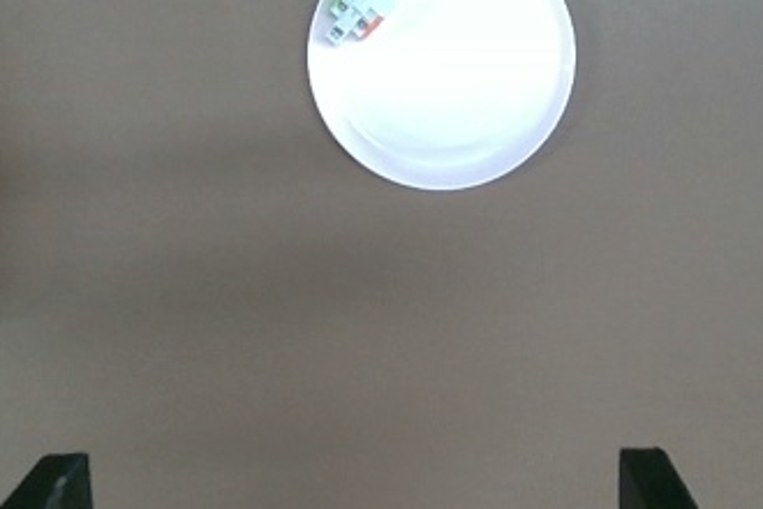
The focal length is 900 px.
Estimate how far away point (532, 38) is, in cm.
62.4
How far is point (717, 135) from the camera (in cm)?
63.6
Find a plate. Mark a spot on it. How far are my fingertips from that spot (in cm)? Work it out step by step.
Where the fingertips would meet: pixel (355, 468), depth ≈ 16.4 cm
Plate: pixel (452, 91), depth ≈ 63.1 cm
Forward = object depth - fingertip depth = 63.1 - 16.4 = 46.7 cm
Right of the fingertips ≈ 3.7 cm
Down from the fingertips ≈ -9.6 cm
Straight-line distance = sqrt(forward^2 + right^2 + down^2) = sqrt(46.7^2 + 3.7^2 + (-9.6)^2) = 47.8 cm
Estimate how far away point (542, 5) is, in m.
0.62
